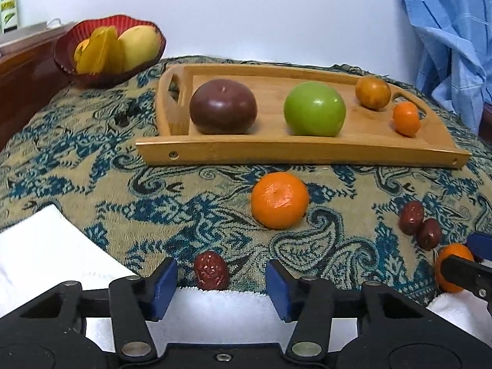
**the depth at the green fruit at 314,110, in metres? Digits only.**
0.243

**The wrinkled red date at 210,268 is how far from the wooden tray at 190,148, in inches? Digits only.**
4.4

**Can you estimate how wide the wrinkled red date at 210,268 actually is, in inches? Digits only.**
0.8

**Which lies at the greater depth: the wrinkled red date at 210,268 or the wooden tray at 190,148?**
wooden tray

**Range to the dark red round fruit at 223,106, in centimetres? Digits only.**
25.2

